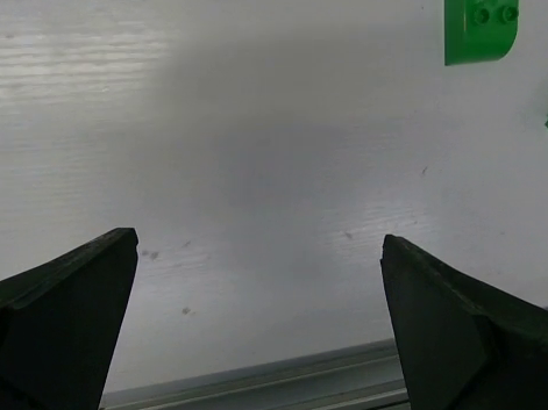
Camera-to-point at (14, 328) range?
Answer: 81 millimetres
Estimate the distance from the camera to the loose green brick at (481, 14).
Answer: 231 millimetres
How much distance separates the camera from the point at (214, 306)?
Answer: 267 millimetres
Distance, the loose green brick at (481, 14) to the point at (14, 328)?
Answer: 246 millimetres
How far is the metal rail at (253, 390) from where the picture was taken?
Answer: 298 millimetres
